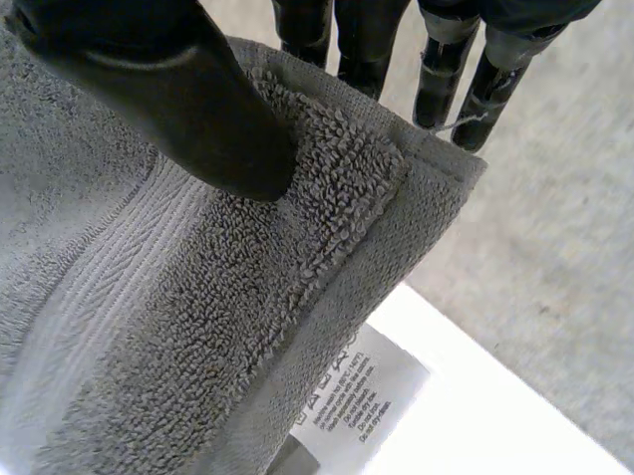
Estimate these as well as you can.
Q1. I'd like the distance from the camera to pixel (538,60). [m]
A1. 0.555

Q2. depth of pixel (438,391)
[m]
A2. 0.460

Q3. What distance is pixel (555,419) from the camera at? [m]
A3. 0.536

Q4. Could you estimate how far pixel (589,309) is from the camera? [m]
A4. 0.541

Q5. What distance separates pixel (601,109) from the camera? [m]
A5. 0.521

